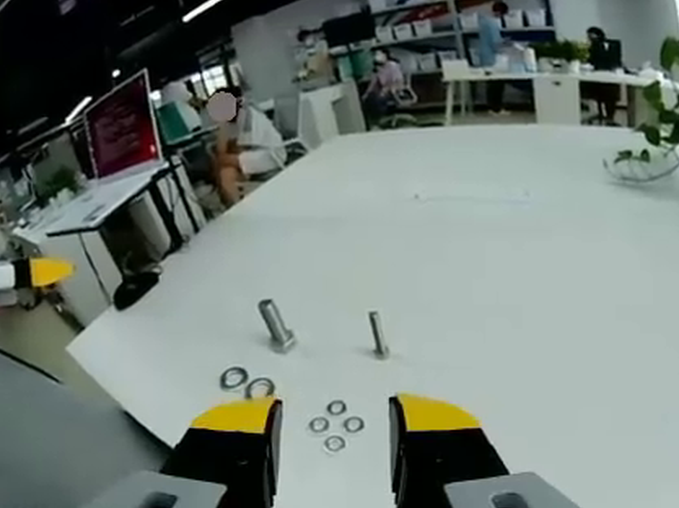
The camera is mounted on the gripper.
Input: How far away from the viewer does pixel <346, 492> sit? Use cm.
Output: 23.3 centimetres.
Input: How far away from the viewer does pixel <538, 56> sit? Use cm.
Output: 249.6 centimetres.
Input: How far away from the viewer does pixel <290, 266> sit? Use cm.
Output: 56.0 centimetres.
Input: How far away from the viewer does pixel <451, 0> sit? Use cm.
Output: 393.3 centimetres.
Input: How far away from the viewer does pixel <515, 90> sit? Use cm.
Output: 388.6 centimetres.
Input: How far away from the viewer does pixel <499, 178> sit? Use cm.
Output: 66.5 centimetres.
